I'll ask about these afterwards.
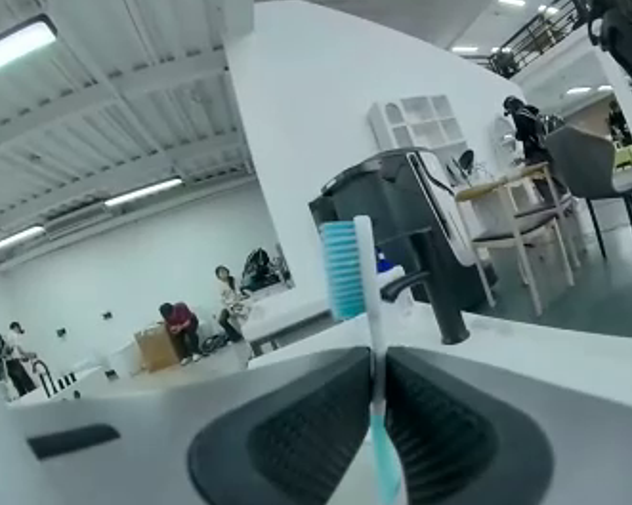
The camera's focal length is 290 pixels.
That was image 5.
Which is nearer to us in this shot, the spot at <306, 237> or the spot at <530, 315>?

spot at <530, 315>

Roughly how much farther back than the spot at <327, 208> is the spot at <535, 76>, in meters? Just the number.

2.32

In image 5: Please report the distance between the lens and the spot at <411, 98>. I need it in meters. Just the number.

2.80

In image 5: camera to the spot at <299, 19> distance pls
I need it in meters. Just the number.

2.84

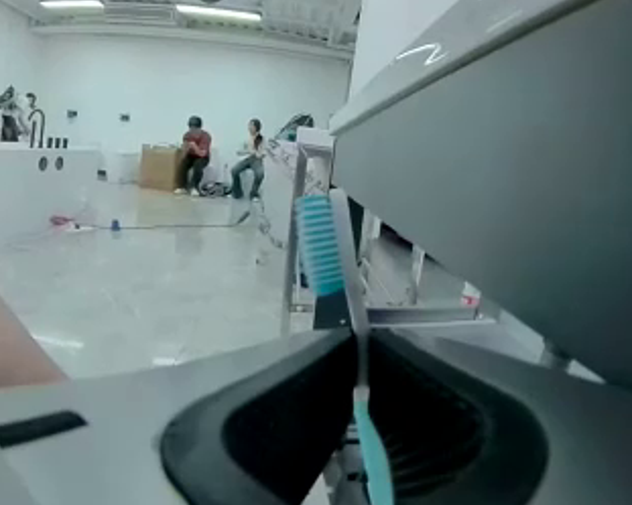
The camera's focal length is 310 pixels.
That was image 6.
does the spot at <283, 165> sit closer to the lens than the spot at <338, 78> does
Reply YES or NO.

YES

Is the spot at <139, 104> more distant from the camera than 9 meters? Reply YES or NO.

NO

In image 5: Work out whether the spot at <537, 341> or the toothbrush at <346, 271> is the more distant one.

spot at <537, 341>

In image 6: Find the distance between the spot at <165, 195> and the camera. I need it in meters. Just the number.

3.93

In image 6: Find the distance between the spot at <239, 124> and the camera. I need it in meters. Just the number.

4.69

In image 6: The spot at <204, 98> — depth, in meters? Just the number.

4.52

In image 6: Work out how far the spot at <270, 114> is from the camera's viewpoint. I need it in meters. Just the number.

4.65

